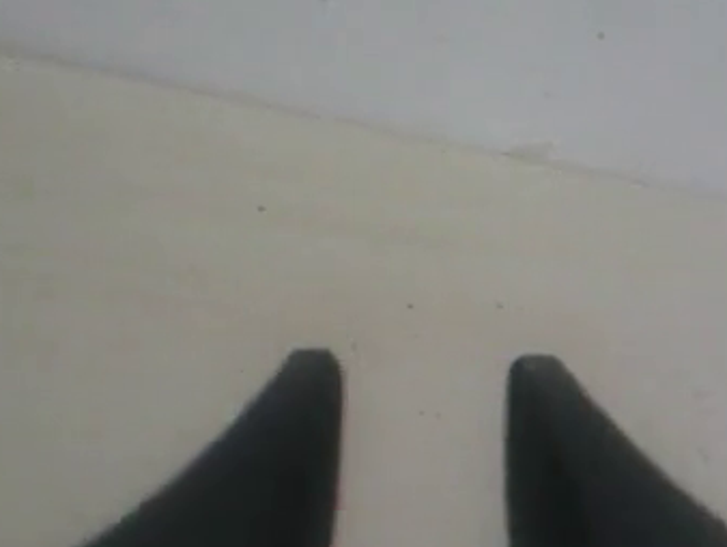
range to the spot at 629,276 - 40cm
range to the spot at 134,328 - 27cm
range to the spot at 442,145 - 39cm
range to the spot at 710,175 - 47cm
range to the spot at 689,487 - 33cm
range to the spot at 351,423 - 28cm
